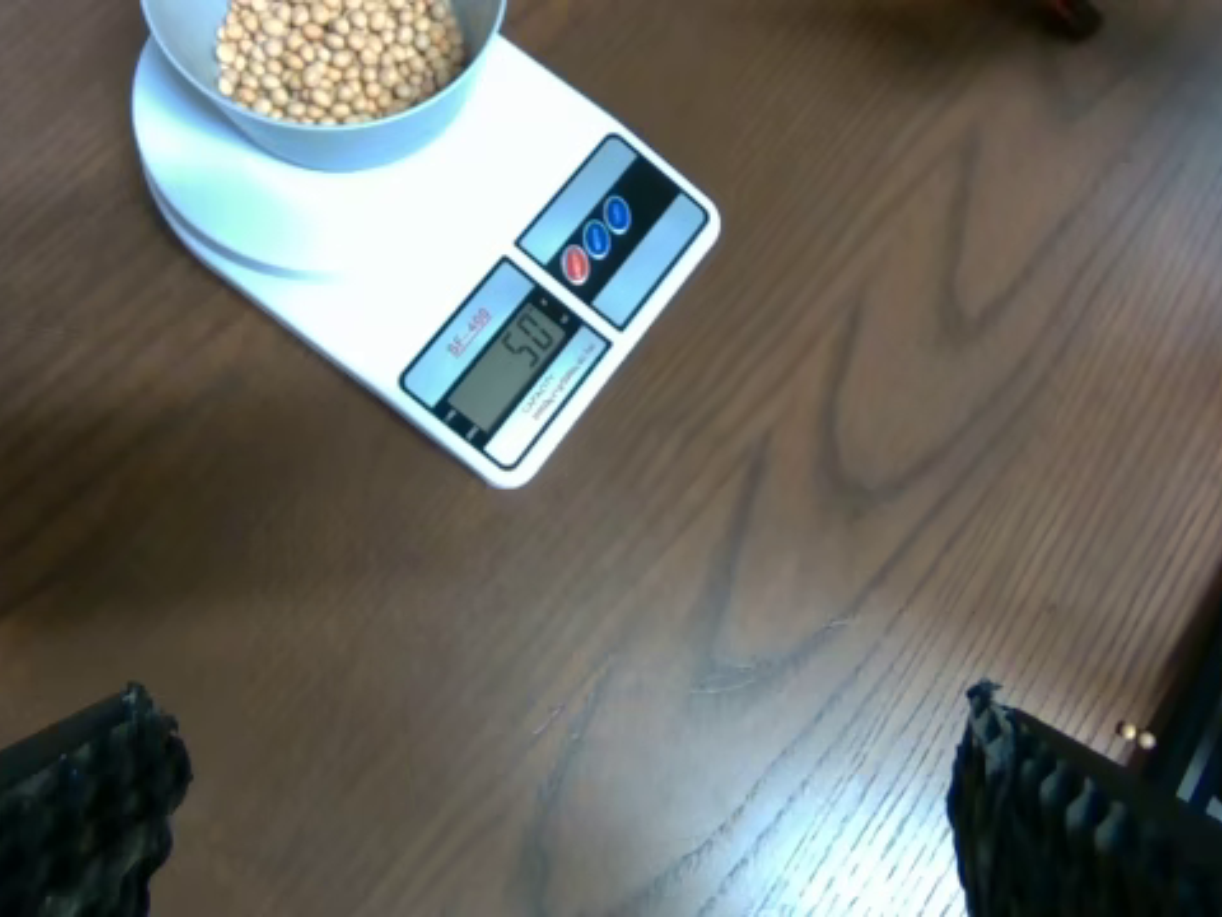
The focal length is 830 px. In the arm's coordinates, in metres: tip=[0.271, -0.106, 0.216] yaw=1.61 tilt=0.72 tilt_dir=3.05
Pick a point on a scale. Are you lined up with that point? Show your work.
Scale: at (474, 268)
Where the gripper would land if lowered vertically: (504, 697)
Offset right in the image ≈ -0.017 m
Offset up in the image ≈ 0.163 m
Image right, in the arm's axes = (cos(yaw), sin(yaw)) = (cos(1.61), sin(1.61)) = (-0.039, 0.999)
Image up, in the arm's axes = (-sin(yaw), cos(yaw)) = (-0.999, -0.039)
Move = offset right × image right + offset up × image up = -0.017 × (-0.039, 0.999) + 0.163 × (-0.999, -0.039) = (-0.162, -0.023) m
New position = tip + move = (0.271, -0.106) + (-0.162, -0.023) = (0.109, -0.129) m
Distance to move = √((-0.162)² + (-0.023)²) = 0.164 m
Lined up (within 0.02 m)? 0.164 ≥ 0.02, so no
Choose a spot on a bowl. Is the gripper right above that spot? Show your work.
Bowl: at (344, 149)
Where the gripper would land if lowered vertically: (504, 697)
Offset right in the image ≈ -0.061 m
Offset up in the image ≈ 0.182 m
Image right, in the arm's axes = (cos(yaw), sin(yaw)) = (cos(1.61), sin(1.61)) = (-0.039, 0.999)
Image up, in the arm's axes = (-sin(yaw), cos(yaw)) = (-0.999, -0.039)
Move = offset right × image right + offset up × image up = -0.061 × (-0.039, 0.999) + 0.182 × (-0.999, -0.039) = (-0.179, -0.068) m
New position = tip + move = (0.271, -0.106) + (-0.179, -0.068) = (0.092, -0.174) m
Distance to move = √((-0.179)² + (-0.068)²) = 0.191 m
Lined up (within 0.02 m)? 0.191 ≥ 0.02, so no
